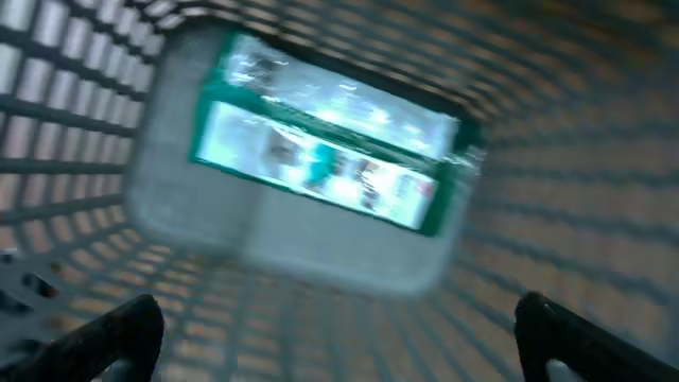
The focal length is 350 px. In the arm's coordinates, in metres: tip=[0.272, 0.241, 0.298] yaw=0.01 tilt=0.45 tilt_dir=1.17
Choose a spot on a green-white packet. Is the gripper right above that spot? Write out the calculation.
Green-white packet: at (330, 159)
Going straight down, the gripper lands at: (289, 211)
Offset right in the image: about 0.044 m
Offset up in the image: about 0.057 m
Image right, in the arm's axes = (cos(yaw), sin(yaw)) = (cos(0.01), sin(0.01)) = (1.000, 0.010)
Image up, in the arm's axes = (-sin(yaw), cos(yaw)) = (-0.010, 1.000)
Move = offset right * image right + offset up * image up = 0.044 * (1.000, 0.010) + 0.057 * (-0.010, 1.000) = (0.043, 0.057) m
New position = tip + move = (0.272, 0.241) + (0.043, 0.057) = (0.315, 0.298) m
Length of the move = sqrt(0.043^2 + 0.057^2) = 0.071 m
Lined up (within 0.02 m)? 0.071 >= 0.02, so no
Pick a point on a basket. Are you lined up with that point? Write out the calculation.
Basket: at (64, 117)
Going straight down, the gripper lands at: (289, 211)
Offset right in the image: about -0.160 m
Offset up in the image: about 0.078 m
Image right, in the arm's axes = (cos(yaw), sin(yaw)) = (cos(0.01), sin(0.01)) = (1.000, 0.010)
Image up, in the arm's axes = (-sin(yaw), cos(yaw)) = (-0.010, 1.000)
Move = offset right * image right + offset up * image up = -0.160 * (1.000, 0.010) + 0.078 * (-0.010, 1.000) = (-0.161, 0.076) m
New position = tip + move = (0.272, 0.241) + (-0.161, 0.076) = (0.111, 0.317) m
Length of the move = sqrt((-0.161)^2 + 0.076^2) = 0.178 m
Lined up (within 0.02 m)? 0.178 >= 0.02, so no
